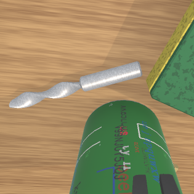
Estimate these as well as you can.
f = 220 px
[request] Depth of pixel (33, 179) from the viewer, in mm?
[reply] 224
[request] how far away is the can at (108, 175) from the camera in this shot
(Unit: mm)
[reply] 107
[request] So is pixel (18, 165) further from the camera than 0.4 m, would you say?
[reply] no
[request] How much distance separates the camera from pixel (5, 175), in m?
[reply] 0.224
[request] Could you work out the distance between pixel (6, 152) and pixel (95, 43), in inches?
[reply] 5.1
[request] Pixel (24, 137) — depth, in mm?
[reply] 201
